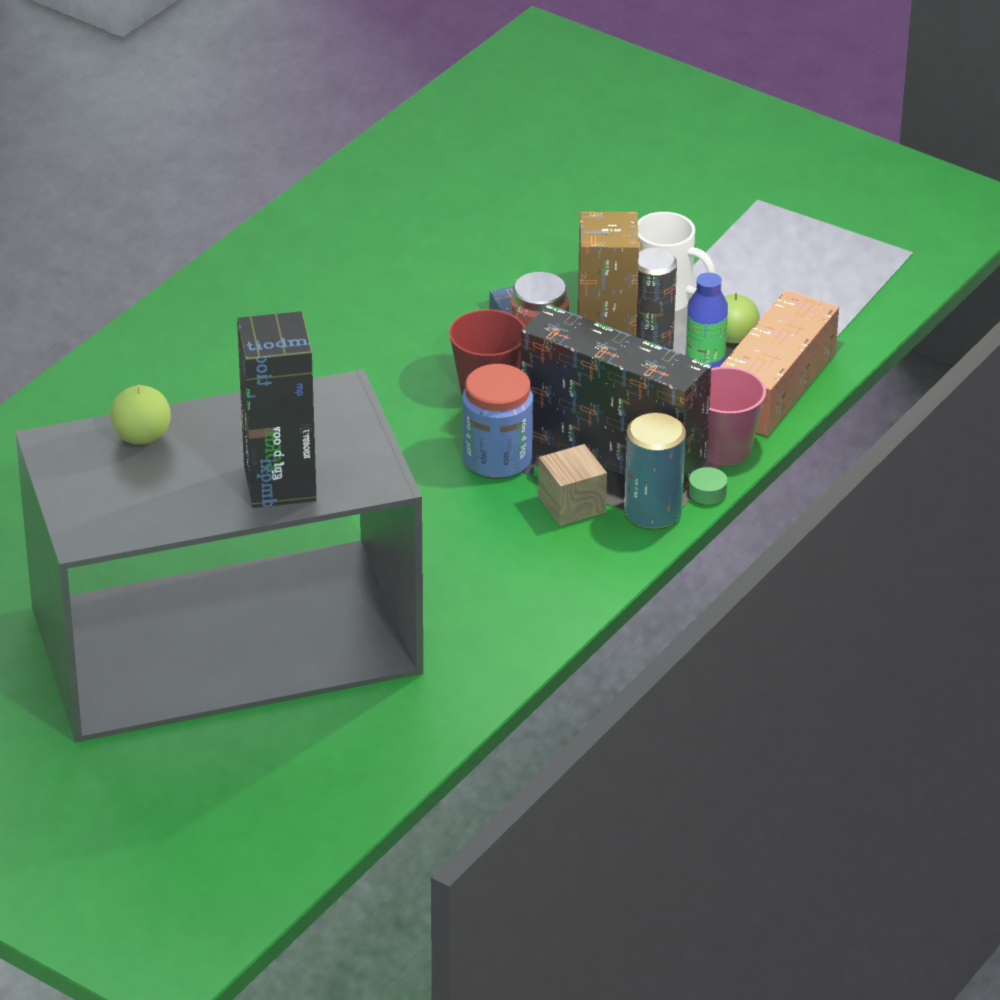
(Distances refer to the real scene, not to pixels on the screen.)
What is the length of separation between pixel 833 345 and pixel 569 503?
453mm

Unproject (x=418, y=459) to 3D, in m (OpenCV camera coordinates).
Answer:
(-0.095, -0.047, 4.416)

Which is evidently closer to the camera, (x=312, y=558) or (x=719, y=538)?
(x=312, y=558)

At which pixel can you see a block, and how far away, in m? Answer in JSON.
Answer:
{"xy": [572, 484], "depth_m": 4.288}

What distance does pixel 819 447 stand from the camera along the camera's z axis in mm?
5446

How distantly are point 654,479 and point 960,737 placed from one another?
17.75 inches

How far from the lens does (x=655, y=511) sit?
4.294 metres

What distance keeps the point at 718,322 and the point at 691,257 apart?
0.465 ft

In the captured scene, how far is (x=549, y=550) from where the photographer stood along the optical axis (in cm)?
428.9

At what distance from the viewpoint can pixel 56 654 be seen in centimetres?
405.5

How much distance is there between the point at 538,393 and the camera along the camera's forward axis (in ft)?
14.417

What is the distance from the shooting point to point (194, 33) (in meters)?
6.303

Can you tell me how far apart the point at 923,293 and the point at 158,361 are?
947mm

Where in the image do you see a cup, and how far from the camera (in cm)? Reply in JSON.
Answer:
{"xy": [733, 414], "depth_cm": 434.3}

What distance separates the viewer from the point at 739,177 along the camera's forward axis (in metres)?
4.874

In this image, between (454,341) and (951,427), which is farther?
(454,341)

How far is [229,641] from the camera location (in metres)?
4.152

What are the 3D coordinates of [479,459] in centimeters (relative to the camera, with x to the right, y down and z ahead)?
(-2.4, -4.7, 436.8)
